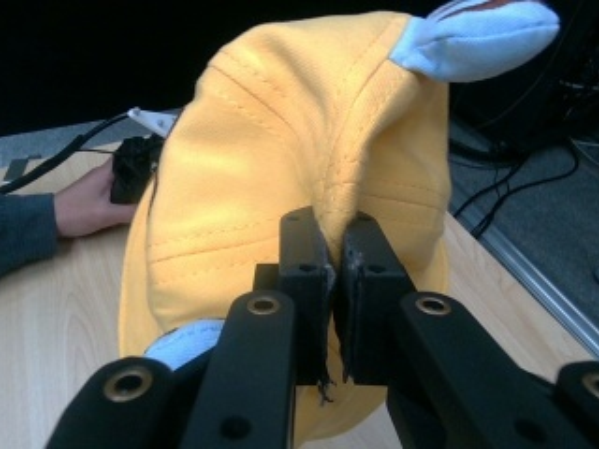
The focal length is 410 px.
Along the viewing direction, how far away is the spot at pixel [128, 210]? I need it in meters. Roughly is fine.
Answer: 0.46 meters
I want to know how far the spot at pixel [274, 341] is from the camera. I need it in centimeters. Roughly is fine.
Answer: 6 centimeters
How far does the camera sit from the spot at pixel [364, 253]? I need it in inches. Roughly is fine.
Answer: 3 inches
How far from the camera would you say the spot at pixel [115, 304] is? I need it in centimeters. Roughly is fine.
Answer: 42 centimeters
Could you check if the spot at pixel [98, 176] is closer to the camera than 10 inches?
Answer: no
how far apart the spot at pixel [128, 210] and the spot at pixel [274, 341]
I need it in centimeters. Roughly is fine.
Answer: 44 centimeters
